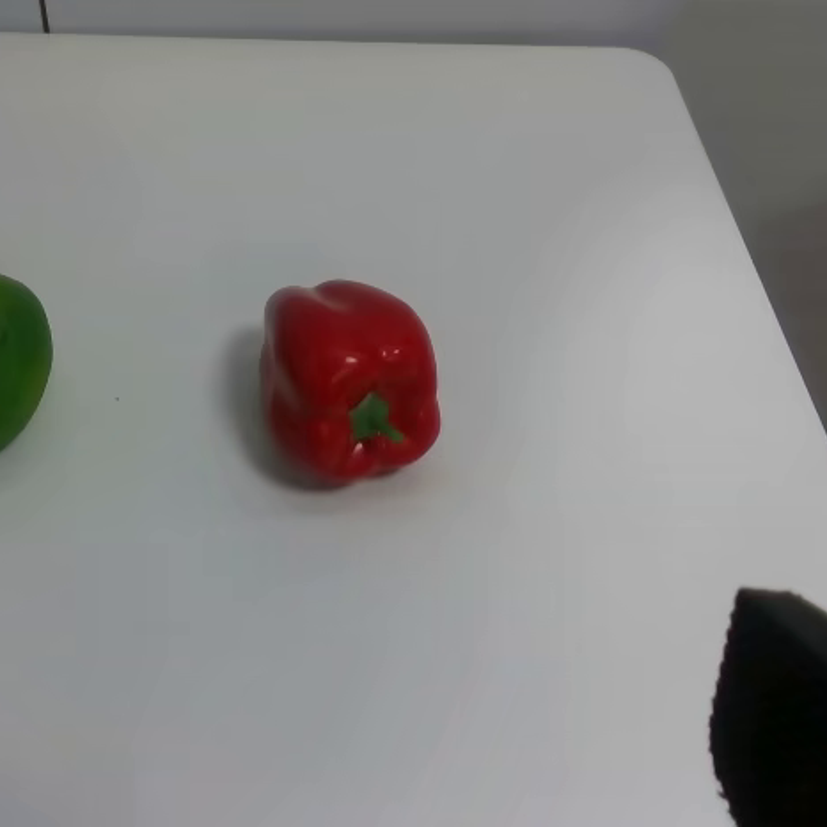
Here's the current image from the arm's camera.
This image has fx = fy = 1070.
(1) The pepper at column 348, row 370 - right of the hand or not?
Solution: Yep
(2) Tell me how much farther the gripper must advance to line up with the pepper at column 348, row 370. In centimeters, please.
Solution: 29.7 cm
